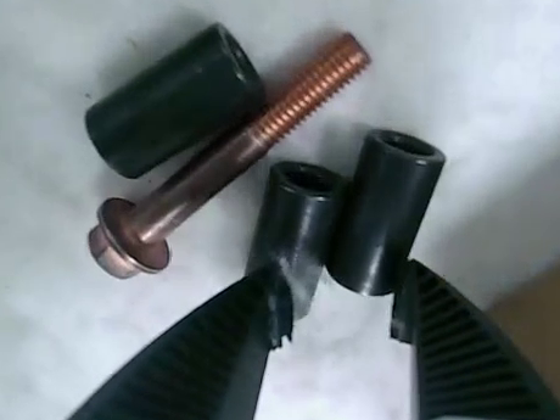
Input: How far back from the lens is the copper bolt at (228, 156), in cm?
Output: 11.3
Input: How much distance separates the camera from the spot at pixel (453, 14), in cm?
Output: 10.8
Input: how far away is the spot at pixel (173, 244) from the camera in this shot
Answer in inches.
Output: 5.3
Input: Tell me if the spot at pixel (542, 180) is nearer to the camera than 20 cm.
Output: Yes
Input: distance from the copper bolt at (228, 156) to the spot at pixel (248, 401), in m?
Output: 0.049
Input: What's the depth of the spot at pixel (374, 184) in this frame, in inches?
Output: 4.4
